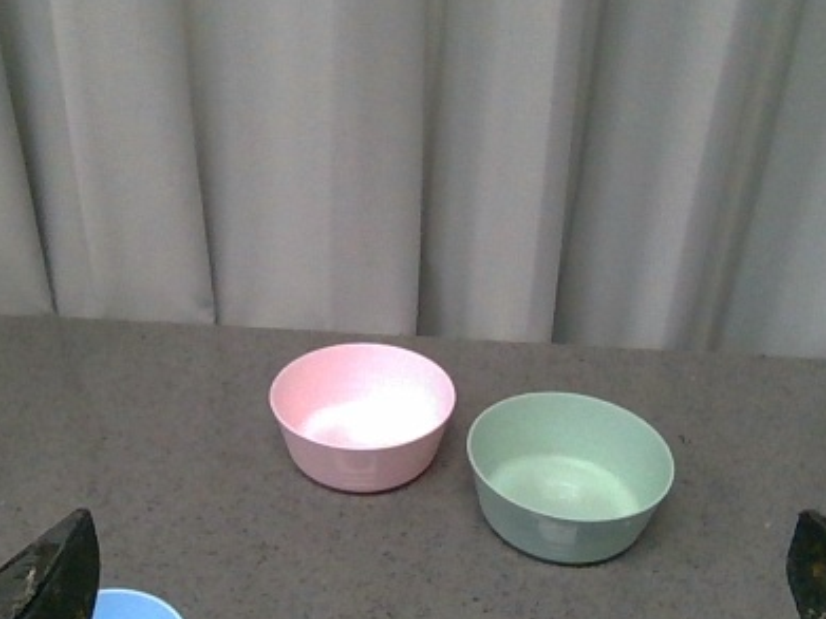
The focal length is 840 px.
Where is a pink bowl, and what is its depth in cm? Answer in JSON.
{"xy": [364, 408], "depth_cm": 59.7}
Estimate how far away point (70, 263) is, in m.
0.715
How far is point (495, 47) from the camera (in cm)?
58.8
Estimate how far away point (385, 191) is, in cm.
63.9
